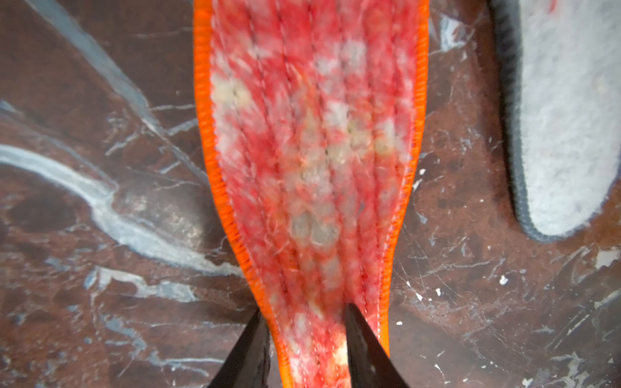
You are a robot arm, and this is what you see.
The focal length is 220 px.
The distance from the camera to the surface at x=274, y=333 is 9.0 centimetres.
The surface at x=253, y=142 appears at a camera distance of 6.8 centimetres.
The surface at x=358, y=211 has a depth from the camera of 8.1 centimetres.
